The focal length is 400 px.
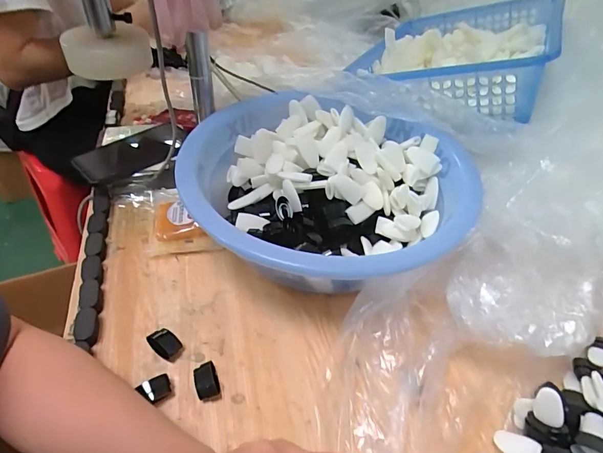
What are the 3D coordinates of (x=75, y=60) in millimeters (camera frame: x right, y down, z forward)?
(-272, -199, 476)

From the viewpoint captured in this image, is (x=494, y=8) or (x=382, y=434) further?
(x=494, y=8)

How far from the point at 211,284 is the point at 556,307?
14.06 inches

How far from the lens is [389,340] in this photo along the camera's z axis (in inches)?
15.54

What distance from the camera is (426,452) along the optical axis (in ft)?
1.095

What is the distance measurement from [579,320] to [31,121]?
3.257ft

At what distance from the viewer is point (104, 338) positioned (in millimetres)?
407

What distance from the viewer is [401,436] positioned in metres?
0.336

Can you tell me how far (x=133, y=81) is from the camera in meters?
0.832

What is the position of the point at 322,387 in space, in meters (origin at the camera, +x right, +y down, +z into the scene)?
(0.020, 0.150, 0.369)

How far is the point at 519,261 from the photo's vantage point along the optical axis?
16.03 inches

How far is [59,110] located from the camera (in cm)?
80.3

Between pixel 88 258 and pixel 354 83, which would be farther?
pixel 354 83

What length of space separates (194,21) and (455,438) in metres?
0.486

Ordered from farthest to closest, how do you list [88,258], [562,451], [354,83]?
[354,83] > [88,258] > [562,451]

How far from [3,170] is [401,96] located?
57.93 inches

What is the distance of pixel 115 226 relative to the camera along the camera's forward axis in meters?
0.522

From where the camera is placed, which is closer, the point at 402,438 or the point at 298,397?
the point at 402,438

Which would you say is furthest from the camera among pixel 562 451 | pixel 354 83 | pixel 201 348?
pixel 354 83

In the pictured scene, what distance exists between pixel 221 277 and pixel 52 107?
1.963 feet

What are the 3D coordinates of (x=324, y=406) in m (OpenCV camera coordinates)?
(0.021, 0.165, 0.363)

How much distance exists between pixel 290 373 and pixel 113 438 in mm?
174

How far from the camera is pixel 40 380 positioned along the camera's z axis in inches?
11.53
